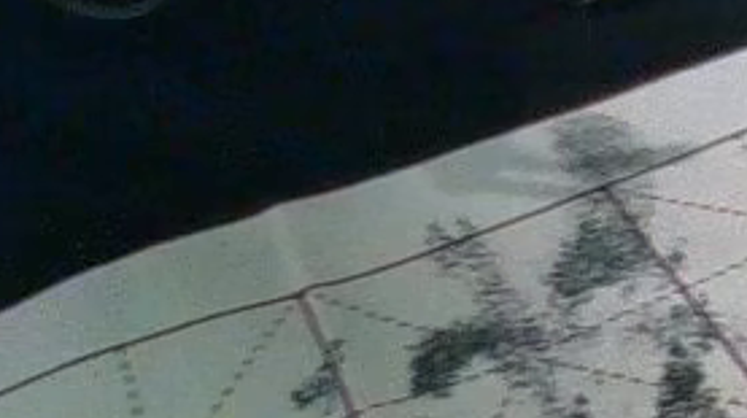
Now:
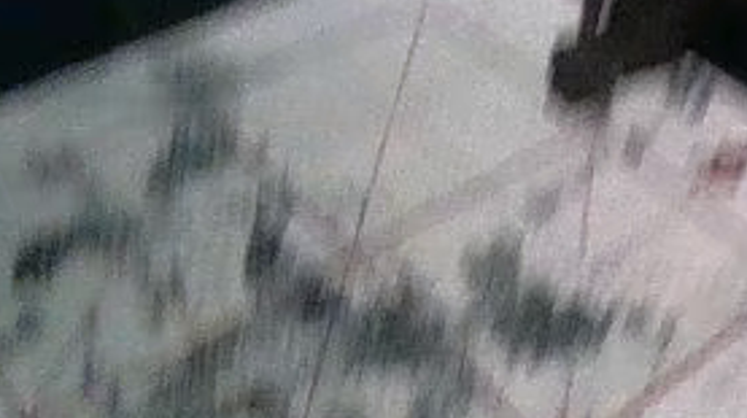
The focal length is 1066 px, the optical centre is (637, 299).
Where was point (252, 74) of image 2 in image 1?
[667, 162]
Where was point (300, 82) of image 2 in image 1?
[720, 182]
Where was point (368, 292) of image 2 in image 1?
out of view
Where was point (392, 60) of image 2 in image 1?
out of view
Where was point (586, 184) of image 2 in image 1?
out of view
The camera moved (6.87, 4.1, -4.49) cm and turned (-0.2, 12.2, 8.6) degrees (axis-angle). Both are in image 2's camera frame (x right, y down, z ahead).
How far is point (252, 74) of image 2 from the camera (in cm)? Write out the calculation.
In image 1: (667, 162)
Lens distortion: small
Without the rotation = (667, 162) rotated by (0.2, -12.2, -8.6) degrees = (417, 170)
Disparity in x = 417 - 252 = 165 px
Pixels from centre = 417 - 637 = -220 px
Depth = (focal length * move right - pixels from centre * move ahead) / disparity = (1066 * 6.87 - (-220) * (-4.49)) / 165 = (7323.42 - 987.8) / 165 = 6335.62 / 165 = 38.4 cm
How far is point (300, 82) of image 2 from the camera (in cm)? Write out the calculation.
In image 1: (720, 182)
Lens distortion: small
Without the rotation = (720, 182) rotated by (0.2, -12.2, -8.6) degrees = (474, 183)
Disparity in x = 474 - 300 = 174 px
Pixels from centre = 474 - 637 = -163 px
Depth = (focal length * move right - pixels from centre * move ahead) / disparity = (1066 * 6.87 - (-163) * (-4.49)) / 174 = (7323.42 - 731.87) / 174 = 6591.55 / 174 = 37.9 cm
